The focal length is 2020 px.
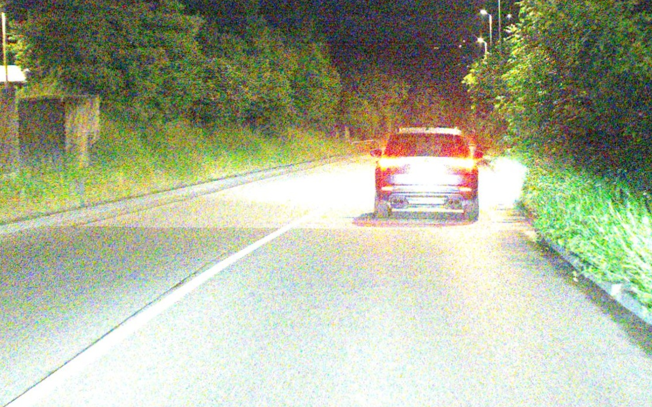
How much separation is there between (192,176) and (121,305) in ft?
96.6

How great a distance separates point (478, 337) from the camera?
594 inches

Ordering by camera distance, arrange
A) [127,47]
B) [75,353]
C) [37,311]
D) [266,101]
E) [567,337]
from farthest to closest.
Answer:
1. [266,101]
2. [127,47]
3. [37,311]
4. [567,337]
5. [75,353]

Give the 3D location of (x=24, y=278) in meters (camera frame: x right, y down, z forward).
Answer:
(-3.07, 0.75, 20.65)

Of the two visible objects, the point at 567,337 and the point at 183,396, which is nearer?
the point at 183,396

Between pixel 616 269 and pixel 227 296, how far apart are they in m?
3.64

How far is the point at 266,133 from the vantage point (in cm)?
7146

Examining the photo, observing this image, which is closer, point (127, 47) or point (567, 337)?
point (567, 337)

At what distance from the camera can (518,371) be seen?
12852 mm

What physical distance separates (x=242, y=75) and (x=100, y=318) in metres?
48.6

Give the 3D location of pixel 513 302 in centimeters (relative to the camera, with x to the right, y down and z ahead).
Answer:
(167, 88, 1800)

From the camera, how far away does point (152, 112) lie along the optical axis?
53.7 m

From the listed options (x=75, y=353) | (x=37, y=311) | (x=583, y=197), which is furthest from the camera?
(x=583, y=197)

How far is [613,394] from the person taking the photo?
1181cm

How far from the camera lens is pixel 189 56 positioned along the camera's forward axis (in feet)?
174

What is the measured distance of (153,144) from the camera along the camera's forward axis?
150 feet

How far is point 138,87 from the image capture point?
51.3 metres

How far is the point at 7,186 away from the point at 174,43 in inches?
901

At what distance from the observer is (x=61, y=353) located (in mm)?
13731

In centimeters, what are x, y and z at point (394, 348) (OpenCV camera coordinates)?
(48, 101, 1422)

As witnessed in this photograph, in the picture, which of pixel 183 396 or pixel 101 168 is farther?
pixel 101 168

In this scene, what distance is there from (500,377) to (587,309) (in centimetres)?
492

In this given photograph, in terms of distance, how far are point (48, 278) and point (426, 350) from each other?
7.43m
